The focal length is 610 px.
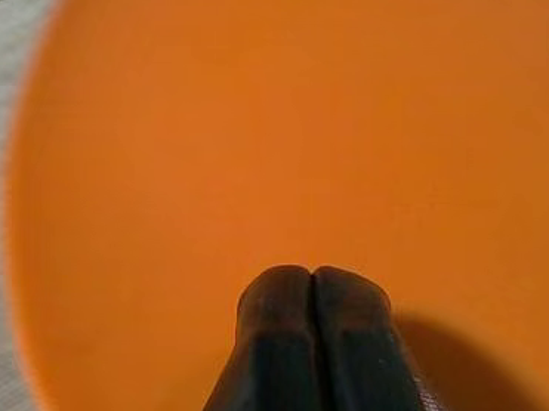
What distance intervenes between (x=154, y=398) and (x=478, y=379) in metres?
0.056

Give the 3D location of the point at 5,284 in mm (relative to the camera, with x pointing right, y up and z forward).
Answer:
(-61, -18, 132)

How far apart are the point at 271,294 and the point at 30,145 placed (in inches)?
4.23

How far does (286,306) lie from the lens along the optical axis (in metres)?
0.081

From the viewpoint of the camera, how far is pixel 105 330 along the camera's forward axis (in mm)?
118

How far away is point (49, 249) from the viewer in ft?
0.447

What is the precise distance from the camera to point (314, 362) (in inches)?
2.75

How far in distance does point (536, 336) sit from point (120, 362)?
0.074 meters

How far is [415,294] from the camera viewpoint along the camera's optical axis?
0.343ft

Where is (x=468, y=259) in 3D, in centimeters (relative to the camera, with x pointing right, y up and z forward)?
(3.4, -1.0, 10.7)

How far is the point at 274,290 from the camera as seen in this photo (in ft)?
0.284

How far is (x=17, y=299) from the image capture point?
0.128 m

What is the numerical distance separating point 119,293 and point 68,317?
1.2 cm

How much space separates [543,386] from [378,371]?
40 mm

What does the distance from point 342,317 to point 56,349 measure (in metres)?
0.068

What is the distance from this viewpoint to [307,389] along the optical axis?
0.212 ft

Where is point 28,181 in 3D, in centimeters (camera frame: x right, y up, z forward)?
(-6.4, 0.6, 15.4)

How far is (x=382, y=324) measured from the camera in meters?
0.075
